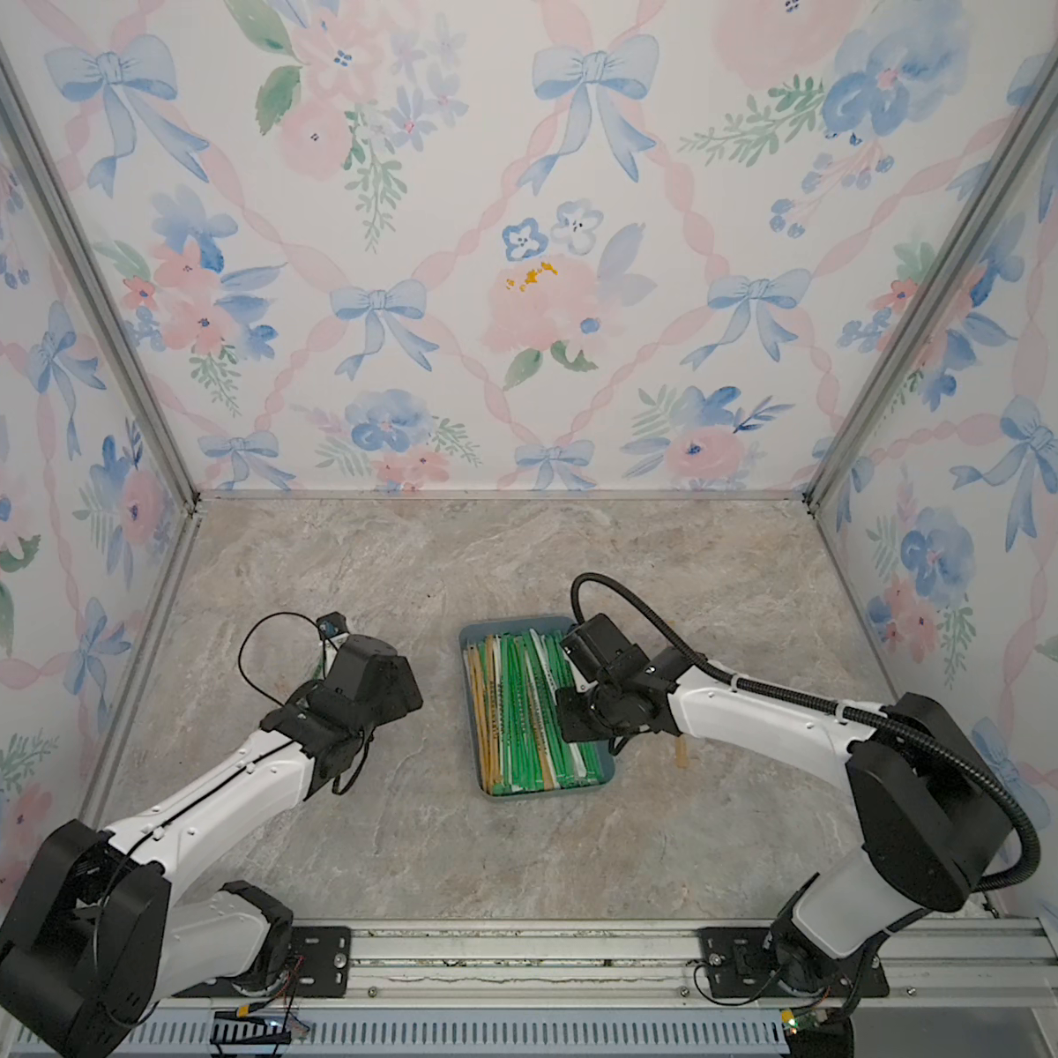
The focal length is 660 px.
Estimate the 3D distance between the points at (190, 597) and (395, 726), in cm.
42.6
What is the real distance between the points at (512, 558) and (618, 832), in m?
0.477
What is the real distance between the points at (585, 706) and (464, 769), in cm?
21.8
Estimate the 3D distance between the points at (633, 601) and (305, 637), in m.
0.563
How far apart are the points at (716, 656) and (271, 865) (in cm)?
70.0
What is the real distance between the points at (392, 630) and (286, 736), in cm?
45.3
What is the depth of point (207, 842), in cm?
48.5
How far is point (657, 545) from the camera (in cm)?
117.0
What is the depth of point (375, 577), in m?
1.118
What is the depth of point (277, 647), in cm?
102.8
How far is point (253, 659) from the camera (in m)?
1.016
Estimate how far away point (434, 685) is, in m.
0.988
